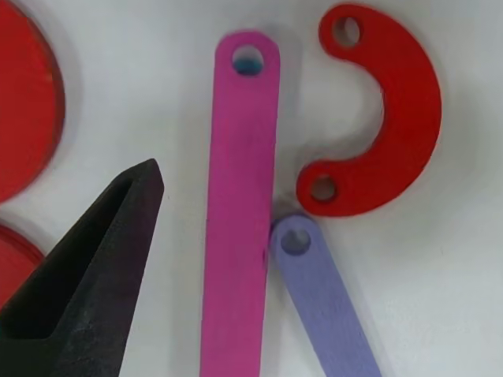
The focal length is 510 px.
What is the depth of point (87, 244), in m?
0.092
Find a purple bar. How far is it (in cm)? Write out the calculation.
Pixel: (333, 327)
Edge pixels: (307, 336), (357, 314)
Apparent size = √((357 - 307)² + (336 - 314)²) = 55 px
Actual size ≈ 1.9 cm
Distance = focal length × actual size / apparent size = 510 × 1.9 / 55 = 17.6 cm
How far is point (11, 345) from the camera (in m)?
0.071
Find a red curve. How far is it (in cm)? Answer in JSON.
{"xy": [389, 114], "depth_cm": 16.5}
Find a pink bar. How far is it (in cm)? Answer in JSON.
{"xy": [239, 232], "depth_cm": 15.9}
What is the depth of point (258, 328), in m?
0.165
